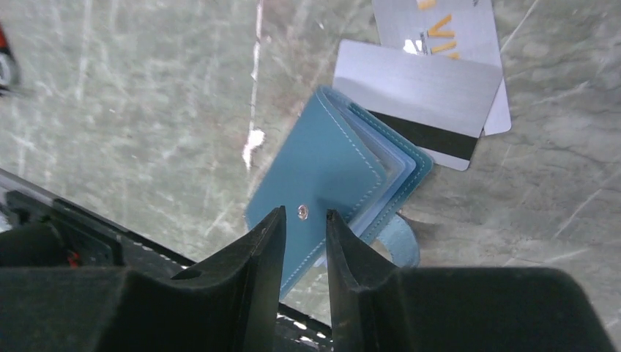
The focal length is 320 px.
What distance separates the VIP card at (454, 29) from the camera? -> 15.6 centimeters
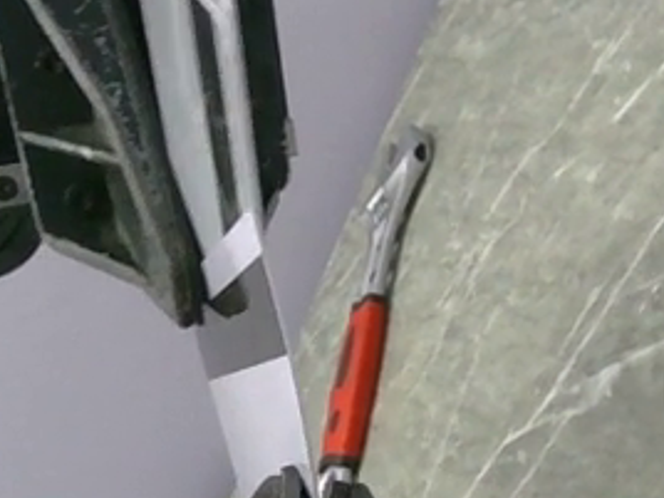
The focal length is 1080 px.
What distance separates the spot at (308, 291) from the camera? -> 81.9 centimeters
